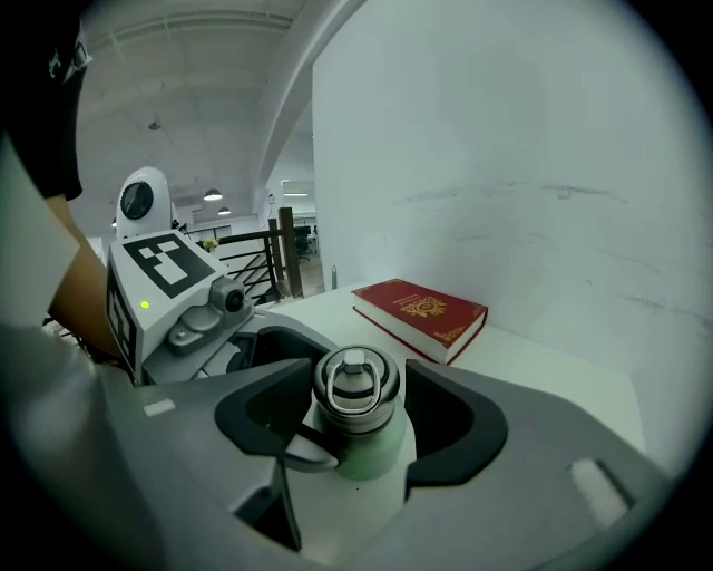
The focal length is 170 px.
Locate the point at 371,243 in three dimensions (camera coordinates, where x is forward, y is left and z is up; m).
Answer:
(0.575, -0.049, 0.126)

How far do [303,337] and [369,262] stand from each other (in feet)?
1.624

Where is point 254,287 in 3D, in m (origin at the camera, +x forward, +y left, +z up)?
(2.573, 1.736, -0.124)

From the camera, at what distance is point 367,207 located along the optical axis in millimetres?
552

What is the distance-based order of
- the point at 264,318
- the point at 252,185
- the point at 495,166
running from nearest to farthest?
1. the point at 264,318
2. the point at 495,166
3. the point at 252,185

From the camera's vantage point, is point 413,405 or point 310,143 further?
point 310,143

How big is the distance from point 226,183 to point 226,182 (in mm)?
51

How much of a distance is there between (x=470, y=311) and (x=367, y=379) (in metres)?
0.301

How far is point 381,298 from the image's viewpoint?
14.93 inches

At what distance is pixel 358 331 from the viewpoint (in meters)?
0.344

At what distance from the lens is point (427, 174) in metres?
0.349

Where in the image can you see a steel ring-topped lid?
(353, 385)

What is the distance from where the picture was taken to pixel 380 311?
334 mm

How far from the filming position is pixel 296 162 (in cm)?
346.6

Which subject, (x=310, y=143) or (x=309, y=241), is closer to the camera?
(x=310, y=143)

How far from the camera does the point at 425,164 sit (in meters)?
0.344

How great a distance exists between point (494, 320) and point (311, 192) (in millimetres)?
4722

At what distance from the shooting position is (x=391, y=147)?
0.403 metres
